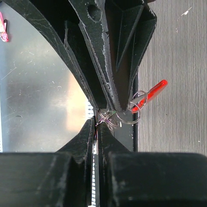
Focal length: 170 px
- Is the spot at (72,66) more distant from the camera than 23 cm? Answer yes or no.
- No
- Can you tell how far the spot at (24,138) is from the camera? Report lengths in centimeters.
- Approximately 54.1 cm.
- Quick one: depth of the spot at (195,139)? Report lengths in centimeters.
- I'd estimate 35.8 cm.
- The spot at (2,25) — depth? Report lengths in centimeters.
- I'd say 53.5 cm.
- Roughly how much farther back than the spot at (156,115) is the spot at (13,72)? Report lengths in centimeters.
- Around 15.5 cm deeper.
- Range to the spot at (112,21)? Report lengths in centimeters.
- Roughly 11.3 cm from the viewpoint.
